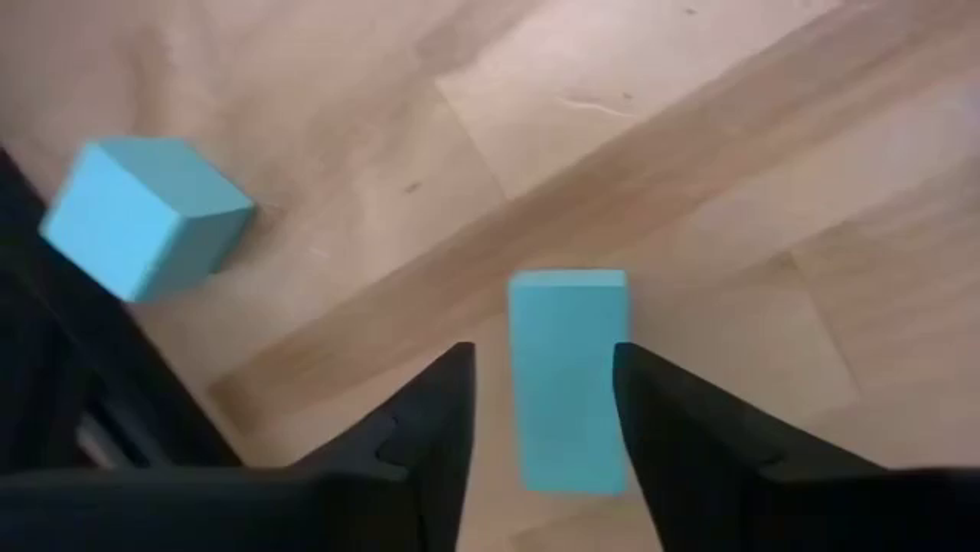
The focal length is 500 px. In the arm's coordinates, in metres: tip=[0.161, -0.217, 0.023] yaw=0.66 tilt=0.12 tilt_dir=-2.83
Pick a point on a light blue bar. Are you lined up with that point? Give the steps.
Light blue bar: at (567, 376)
Going straight down, the gripper lands at: (542, 336)
Offset right in the picture ≈ 0.006 m
Offset up in the picture ≈ -0.010 m
Picture right, in the arm's axes = (cos(yaw), sin(yaw)) = (cos(0.66), sin(0.66)) = (0.790, 0.613)
Picture up, in the arm's axes = (-sin(yaw), cos(yaw)) = (-0.613, 0.790)
Move = offset right · picture right + offset up · picture up = 0.006 · (0.790, 0.613) + (-0.010) · (-0.613, 0.790) = (0.011, -0.004) m
New position = tip + move = (0.161, -0.217) + (0.011, -0.004) = (0.172, -0.221) m
Distance to move = √(0.011² + (-0.004)²) = 0.012 m
Lined up (within 0.02 m)? 0.012 < 0.02, so yes
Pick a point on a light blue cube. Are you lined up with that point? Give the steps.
Light blue cube: at (146, 215)
Going straight down, the gripper lands at: (542, 336)
Offset right in the picture ≈ -0.094 m
Offset up in the picture ≈ 0.032 m
Picture right, in the arm's axes = (cos(yaw), sin(yaw)) = (cos(0.66), sin(0.66)) = (0.790, 0.613)
Picture up, in the arm's axes = (-sin(yaw), cos(yaw)) = (-0.613, 0.790)
Move = offset right · picture right + offset up · picture up = -0.094 · (0.790, 0.613) + 0.032 · (-0.613, 0.790) = (-0.094, -0.032) m
New position = tip + move = (0.161, -0.217) + (-0.094, -0.032) = (0.067, -0.249) m
Distance to move = √((-0.094)² + (-0.032)²) = 0.099 m
Lined up (within 0.02 m)? 0.099 ≥ 0.02, so no
